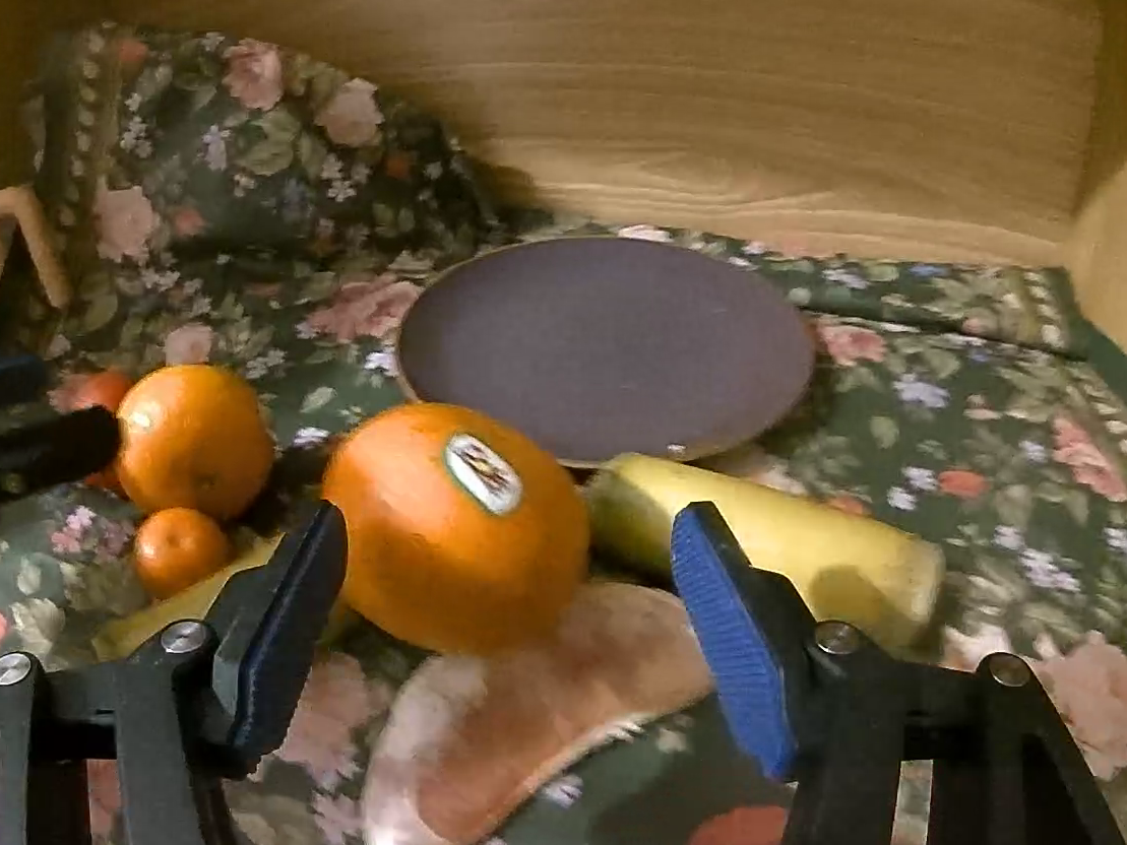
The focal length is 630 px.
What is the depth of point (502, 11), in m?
0.371
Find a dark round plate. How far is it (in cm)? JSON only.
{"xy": [600, 344], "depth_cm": 29.8}
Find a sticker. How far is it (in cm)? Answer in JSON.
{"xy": [475, 464], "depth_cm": 13.2}
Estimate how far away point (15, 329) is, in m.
0.326
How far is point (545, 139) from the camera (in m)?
0.413
